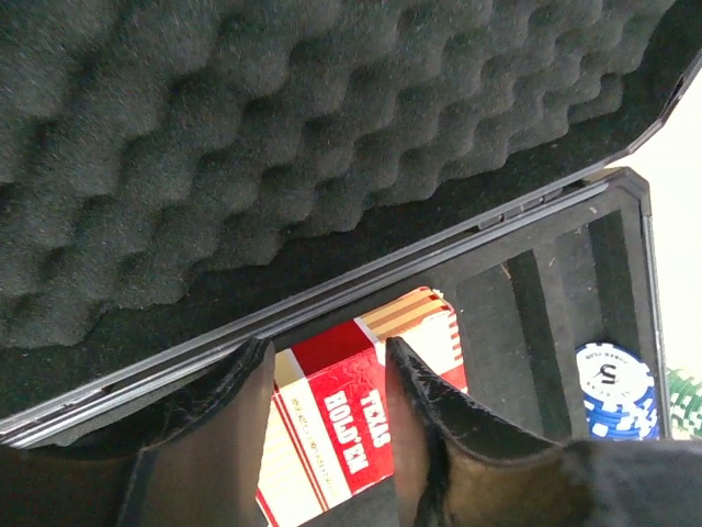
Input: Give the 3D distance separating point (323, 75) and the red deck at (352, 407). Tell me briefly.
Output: approx 4.5 inches
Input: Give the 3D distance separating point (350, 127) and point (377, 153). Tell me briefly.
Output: approx 0.6 inches
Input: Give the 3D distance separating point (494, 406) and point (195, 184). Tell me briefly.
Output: approx 7.2 inches
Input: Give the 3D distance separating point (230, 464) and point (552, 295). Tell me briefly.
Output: approx 6.5 inches
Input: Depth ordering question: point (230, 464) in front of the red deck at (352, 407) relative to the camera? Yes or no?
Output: Yes.
